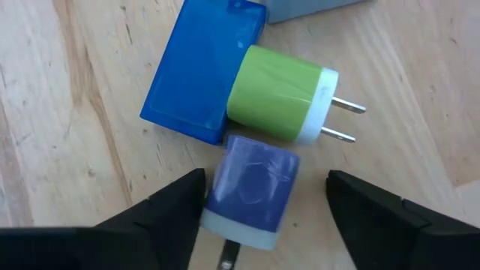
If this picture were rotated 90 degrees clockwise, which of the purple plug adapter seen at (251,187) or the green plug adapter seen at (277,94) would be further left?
The purple plug adapter.
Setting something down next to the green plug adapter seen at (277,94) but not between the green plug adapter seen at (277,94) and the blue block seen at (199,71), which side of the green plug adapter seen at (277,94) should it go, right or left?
Right.
